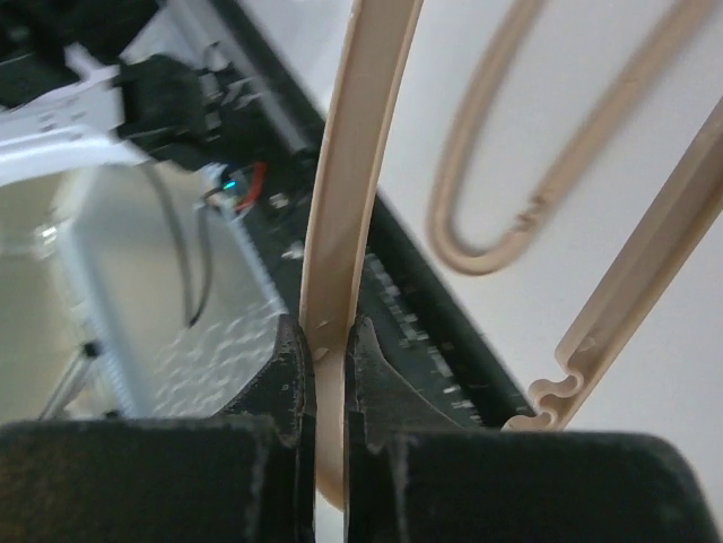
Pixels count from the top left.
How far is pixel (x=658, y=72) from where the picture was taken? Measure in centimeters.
approximately 30.5cm
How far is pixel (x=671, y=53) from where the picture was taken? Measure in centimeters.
approximately 30.1cm
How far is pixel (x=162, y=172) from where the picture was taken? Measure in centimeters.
approximately 64.0cm
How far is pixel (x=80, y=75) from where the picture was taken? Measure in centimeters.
approximately 31.2cm
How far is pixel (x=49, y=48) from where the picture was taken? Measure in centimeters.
approximately 28.4cm
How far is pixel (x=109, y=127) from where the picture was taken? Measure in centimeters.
approximately 39.9cm
